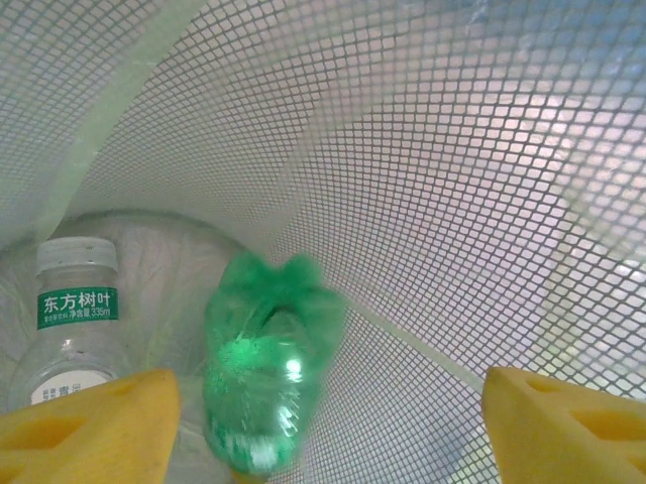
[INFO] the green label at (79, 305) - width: 0.7 inches.
